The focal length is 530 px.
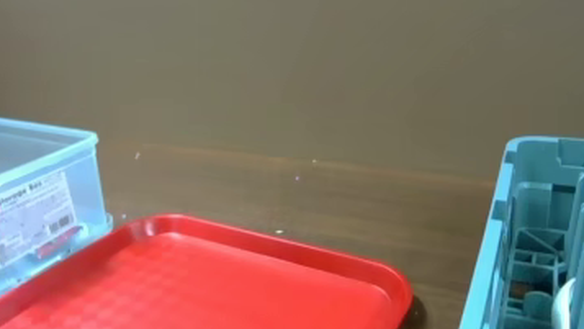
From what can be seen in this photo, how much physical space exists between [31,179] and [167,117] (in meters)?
0.34

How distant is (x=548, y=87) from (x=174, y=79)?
0.48m

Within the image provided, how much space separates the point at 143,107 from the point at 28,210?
35.8 centimetres

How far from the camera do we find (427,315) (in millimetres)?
392

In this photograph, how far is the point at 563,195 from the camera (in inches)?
16.91

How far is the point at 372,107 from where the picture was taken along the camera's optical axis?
64.3 cm

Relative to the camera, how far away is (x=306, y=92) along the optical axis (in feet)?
2.21

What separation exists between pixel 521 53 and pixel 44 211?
48.6 cm

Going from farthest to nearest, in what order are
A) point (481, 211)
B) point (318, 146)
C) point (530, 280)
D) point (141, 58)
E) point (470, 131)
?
point (141, 58) → point (318, 146) → point (470, 131) → point (481, 211) → point (530, 280)

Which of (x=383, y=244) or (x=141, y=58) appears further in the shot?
(x=141, y=58)

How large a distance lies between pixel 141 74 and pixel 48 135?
24.8 centimetres

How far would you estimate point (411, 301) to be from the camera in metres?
0.39

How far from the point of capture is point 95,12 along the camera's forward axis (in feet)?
2.52

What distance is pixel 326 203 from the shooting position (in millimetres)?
580

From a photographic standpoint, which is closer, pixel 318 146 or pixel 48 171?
pixel 48 171

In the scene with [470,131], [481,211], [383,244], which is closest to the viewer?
[383,244]

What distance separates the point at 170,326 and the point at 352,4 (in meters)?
0.40

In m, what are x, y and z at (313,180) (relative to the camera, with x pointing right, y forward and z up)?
(0.027, 0.639, -0.020)

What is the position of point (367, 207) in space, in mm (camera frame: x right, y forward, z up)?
(82, 567, -46)

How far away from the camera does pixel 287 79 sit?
67.8cm

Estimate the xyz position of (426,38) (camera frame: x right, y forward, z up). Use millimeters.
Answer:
(150, 585, 140)

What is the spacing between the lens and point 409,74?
60.8 centimetres

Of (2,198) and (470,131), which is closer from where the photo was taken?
(2,198)
